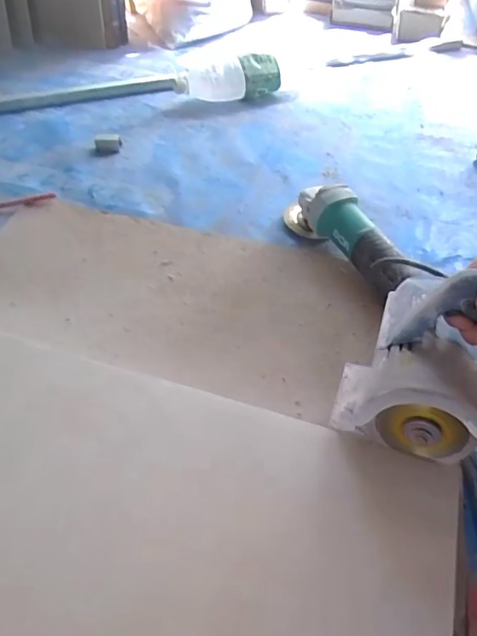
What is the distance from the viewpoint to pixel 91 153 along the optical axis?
951mm

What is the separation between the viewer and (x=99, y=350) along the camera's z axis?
0.640 metres

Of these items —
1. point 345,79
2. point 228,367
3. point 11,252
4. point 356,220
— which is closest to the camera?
point 228,367

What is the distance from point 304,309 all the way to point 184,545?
1.124 ft

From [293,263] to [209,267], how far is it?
0.128 meters

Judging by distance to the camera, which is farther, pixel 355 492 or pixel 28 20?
pixel 28 20

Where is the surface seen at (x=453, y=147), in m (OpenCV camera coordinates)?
(0.458, -0.363, 0.991)

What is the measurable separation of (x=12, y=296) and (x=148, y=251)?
0.198 m

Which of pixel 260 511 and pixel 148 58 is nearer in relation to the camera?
pixel 260 511

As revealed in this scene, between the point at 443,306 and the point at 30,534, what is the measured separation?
39.5cm

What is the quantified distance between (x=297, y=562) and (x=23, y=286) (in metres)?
0.527

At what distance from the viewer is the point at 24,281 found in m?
0.735

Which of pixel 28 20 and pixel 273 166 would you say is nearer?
pixel 273 166

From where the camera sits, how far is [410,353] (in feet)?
1.469

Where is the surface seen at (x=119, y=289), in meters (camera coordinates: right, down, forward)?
(-0.165, -0.042, 0.709)

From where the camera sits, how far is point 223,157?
0.955 meters

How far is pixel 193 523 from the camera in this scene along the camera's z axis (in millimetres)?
451

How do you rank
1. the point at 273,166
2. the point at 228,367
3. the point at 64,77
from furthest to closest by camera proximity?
the point at 64,77 > the point at 273,166 > the point at 228,367

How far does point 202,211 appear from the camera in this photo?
32.64 inches

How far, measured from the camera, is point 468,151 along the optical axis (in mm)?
984

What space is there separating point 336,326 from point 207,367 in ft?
0.590

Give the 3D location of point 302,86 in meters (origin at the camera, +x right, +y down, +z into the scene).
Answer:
(0.175, -0.629, 1.289)

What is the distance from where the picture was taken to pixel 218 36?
53.46 inches
